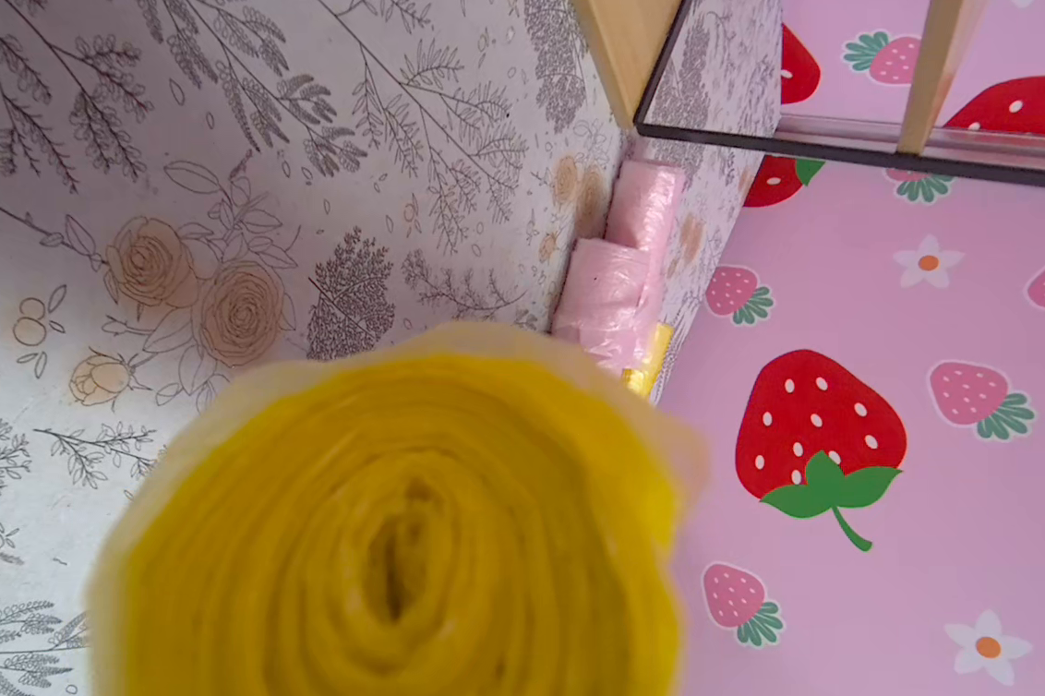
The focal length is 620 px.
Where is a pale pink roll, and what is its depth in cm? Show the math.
Location: (606, 274)
Opposite edges: (562, 293), (637, 313)
Size in pixels = sqrt((637 - 562)**2 + (313 - 293)**2) = 78 px
Actual size ~ 5.1 cm
Distance = focal length * actual size / size in pixels = 620 * 5.1 / 78 = 40.5 cm
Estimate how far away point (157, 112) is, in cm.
18.7
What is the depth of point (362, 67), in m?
0.240
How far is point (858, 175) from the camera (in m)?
0.731
